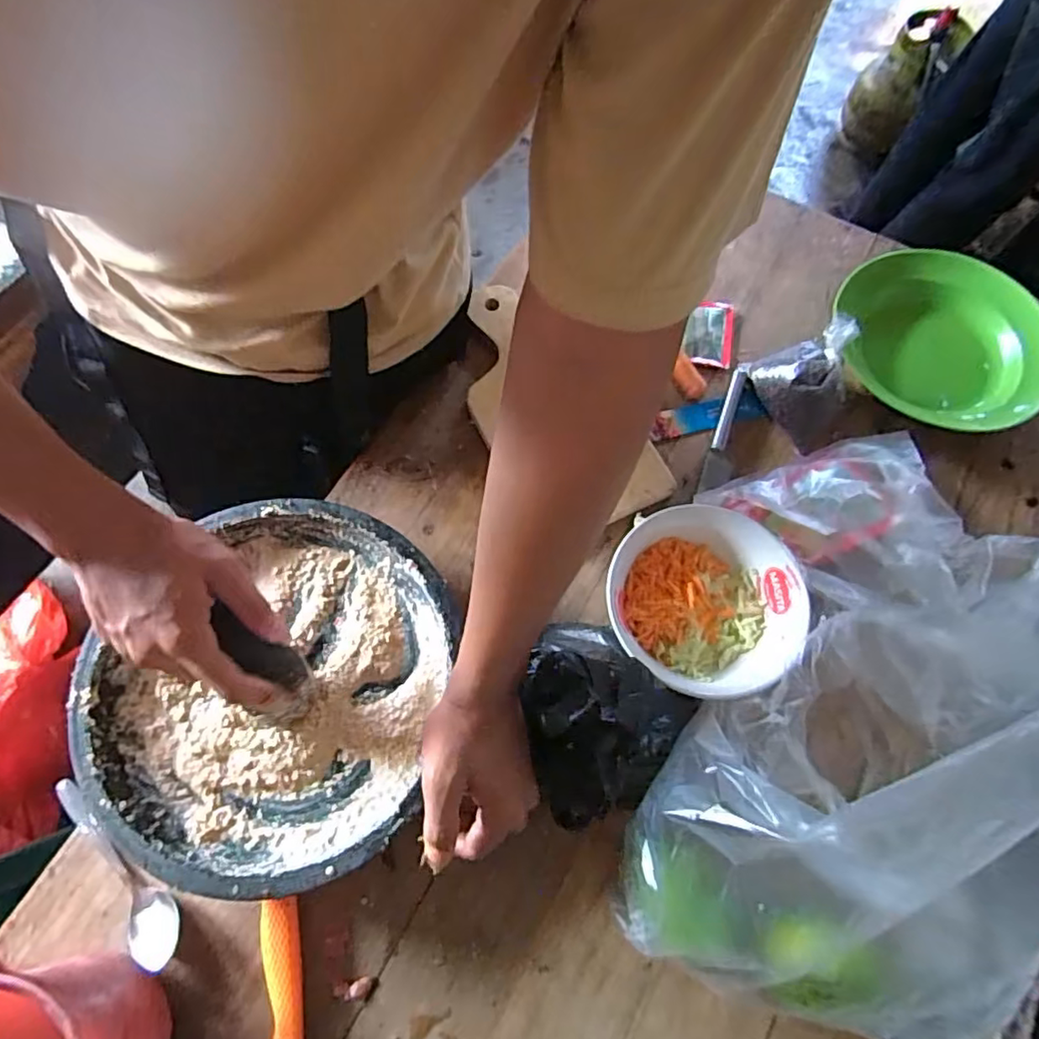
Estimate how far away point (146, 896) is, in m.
0.440
